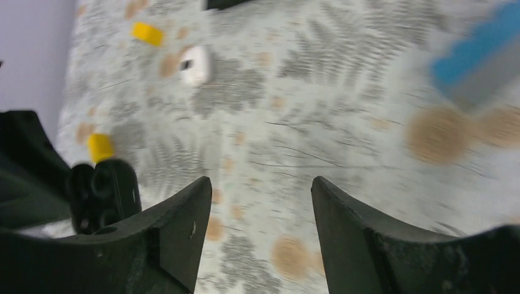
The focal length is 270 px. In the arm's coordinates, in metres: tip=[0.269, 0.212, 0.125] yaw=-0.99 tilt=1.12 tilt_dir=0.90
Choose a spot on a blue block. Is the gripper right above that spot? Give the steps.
Blue block: at (478, 55)
Going straight down, the gripper lands at: (333, 185)
Gap right in the image ≈ 0.113 m
Gap up in the image ≈ 0.083 m
Image right, in the arm's axes = (cos(yaw), sin(yaw)) = (cos(-0.99), sin(-0.99)) = (0.549, -0.836)
Image up, in the arm's axes = (-sin(yaw), cos(yaw)) = (0.836, 0.549)
Move = gap right × image right + gap up × image up = 0.113 × (0.549, -0.836) + 0.083 × (0.836, 0.549) = (0.131, -0.049) m
Target = tip + move = (0.269, 0.212) + (0.131, -0.049) = (0.400, 0.163) m
Length of the move = √(0.131² + (-0.049)²) = 0.140 m
Lined up (within 0.02 m)? 0.140 ≥ 0.02, so no
